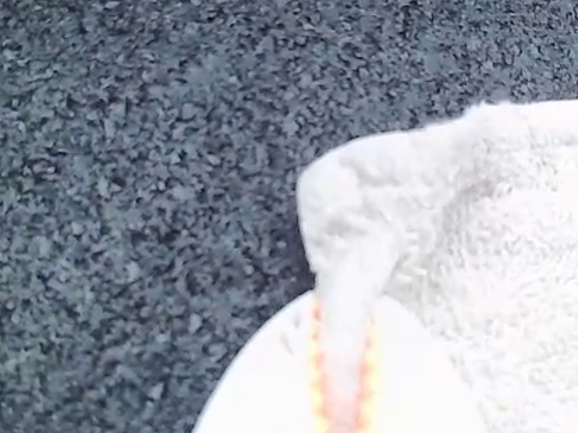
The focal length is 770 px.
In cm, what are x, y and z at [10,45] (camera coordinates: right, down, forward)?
(-5.1, -3.0, 12.7)

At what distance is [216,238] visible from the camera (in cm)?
11.9

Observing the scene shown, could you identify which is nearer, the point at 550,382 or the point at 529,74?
the point at 550,382

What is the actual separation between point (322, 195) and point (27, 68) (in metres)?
0.06

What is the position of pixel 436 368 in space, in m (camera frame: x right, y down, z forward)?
(0.021, 0.022, 0.106)

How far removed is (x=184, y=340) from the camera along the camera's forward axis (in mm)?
113

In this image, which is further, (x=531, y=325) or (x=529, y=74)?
(x=529, y=74)

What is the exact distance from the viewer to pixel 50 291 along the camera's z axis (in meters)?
0.11

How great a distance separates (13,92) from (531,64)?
95mm

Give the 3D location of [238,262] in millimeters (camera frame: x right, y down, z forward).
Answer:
(-8, 7, 118)

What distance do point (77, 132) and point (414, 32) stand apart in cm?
6.3

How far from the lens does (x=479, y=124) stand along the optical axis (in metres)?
0.12

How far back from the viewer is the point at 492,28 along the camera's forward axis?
0.14 meters

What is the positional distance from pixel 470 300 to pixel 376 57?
0.05m

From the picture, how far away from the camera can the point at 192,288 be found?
11.6 cm

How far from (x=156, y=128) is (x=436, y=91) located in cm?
4.9

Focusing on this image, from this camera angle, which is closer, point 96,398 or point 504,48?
point 96,398

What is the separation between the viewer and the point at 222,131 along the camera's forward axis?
0.12 meters

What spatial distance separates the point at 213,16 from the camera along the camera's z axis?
0.436 ft

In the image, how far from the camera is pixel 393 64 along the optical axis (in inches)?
5.22
